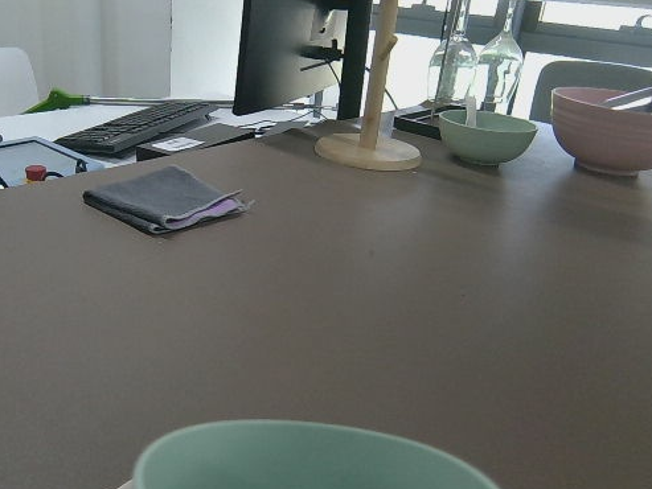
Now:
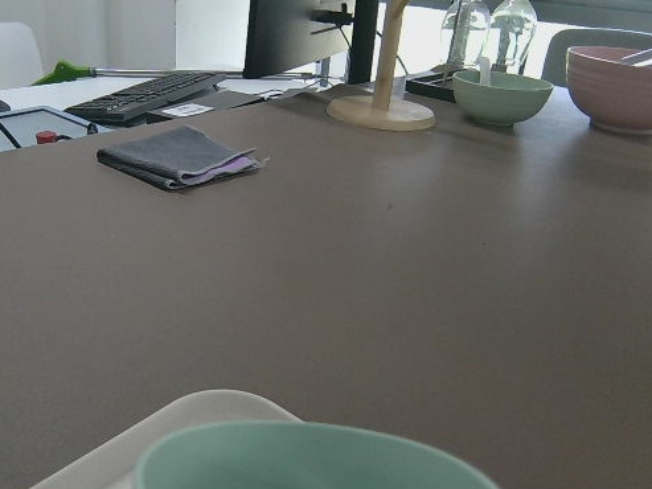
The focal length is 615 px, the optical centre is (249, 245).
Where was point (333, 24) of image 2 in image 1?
[323, 60]
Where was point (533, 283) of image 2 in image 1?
[511, 338]
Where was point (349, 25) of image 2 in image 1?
[339, 61]
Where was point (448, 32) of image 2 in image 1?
[436, 69]
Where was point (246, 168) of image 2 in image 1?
[231, 211]
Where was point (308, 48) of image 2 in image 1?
[298, 83]
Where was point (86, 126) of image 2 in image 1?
[76, 160]
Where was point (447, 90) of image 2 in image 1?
[434, 128]
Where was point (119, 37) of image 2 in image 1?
[115, 63]
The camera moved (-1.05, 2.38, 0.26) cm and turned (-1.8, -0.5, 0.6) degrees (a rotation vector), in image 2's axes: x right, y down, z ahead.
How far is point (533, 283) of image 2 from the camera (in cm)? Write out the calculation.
In image 1: (511, 338)
Lens distortion: small
Corrected for the turn = (511, 338) rotated by (1.8, 0.5, -0.6) degrees = (517, 316)
Parallax in y = 316 - 283 = 33 px
Pixels from centre = 316 - 245 = 71 px
Depth = (focal length * move down - pixels from centre * move ahead) / parallax = (615 * 2.38 - 71 * 0.26) / 33 = (1463.7 - 18.46) / 33 = 1445.24 / 33 = 43.8 cm
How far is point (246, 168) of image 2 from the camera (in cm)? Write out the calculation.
In image 1: (231, 211)
Lens distortion: small
Corrected for the turn = (231, 211) rotated by (1.8, 0.5, -0.6) degrees = (236, 192)
Parallax in y = 192 - 168 = 24 px
Pixels from centre = 192 - 245 = -53 px
Depth = (focal length * move down - pixels from centre * move ahead) / parallax = (615 * 2.38 - (-53) * 0.26) / 24 = (1463.7 - (-13.78)) / 24 = 1477.48 / 24 = 61.6 cm
